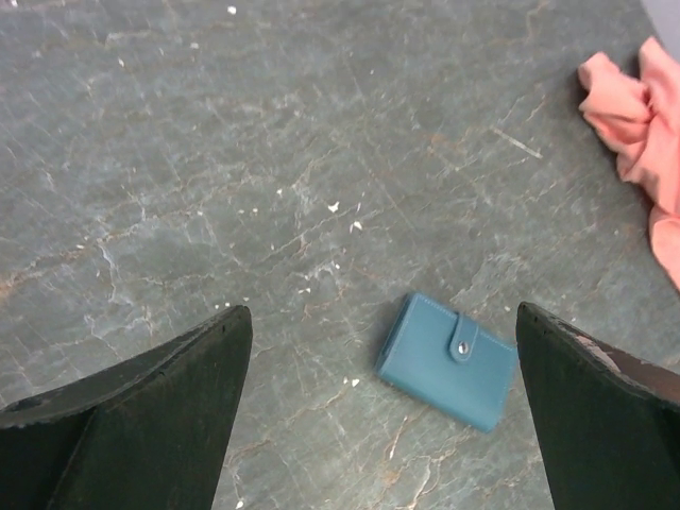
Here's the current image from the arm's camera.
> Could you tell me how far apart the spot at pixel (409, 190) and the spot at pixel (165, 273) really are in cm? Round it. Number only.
22
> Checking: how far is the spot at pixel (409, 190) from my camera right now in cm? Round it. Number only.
42
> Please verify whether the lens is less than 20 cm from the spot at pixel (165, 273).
no
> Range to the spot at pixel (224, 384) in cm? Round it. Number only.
13
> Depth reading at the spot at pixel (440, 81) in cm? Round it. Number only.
47
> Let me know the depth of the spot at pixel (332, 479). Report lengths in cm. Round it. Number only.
32
